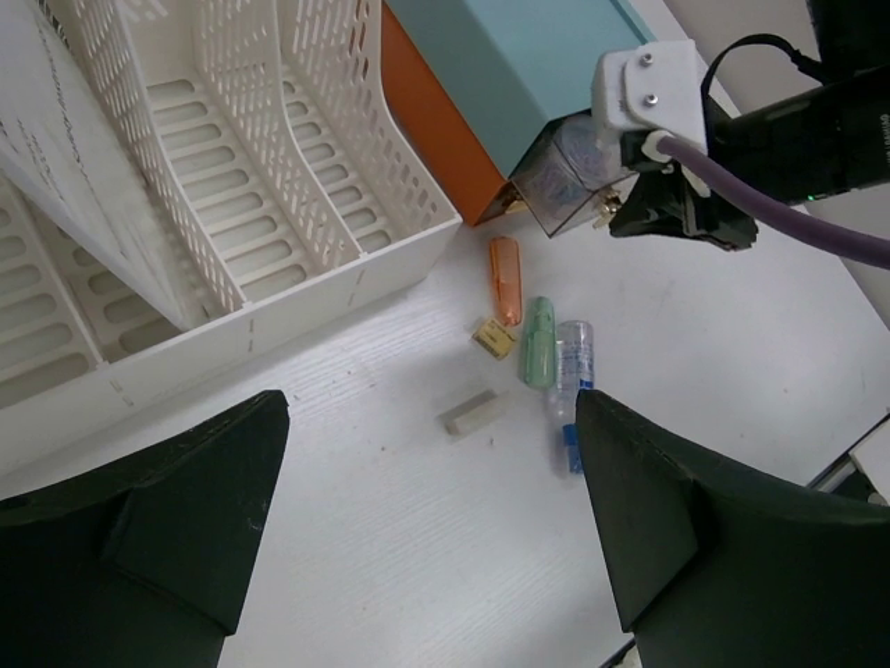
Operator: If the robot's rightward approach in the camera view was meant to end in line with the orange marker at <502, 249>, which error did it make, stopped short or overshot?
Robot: stopped short
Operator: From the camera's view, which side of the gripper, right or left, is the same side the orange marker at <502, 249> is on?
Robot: right
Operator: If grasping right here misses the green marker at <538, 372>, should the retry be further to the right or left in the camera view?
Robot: right
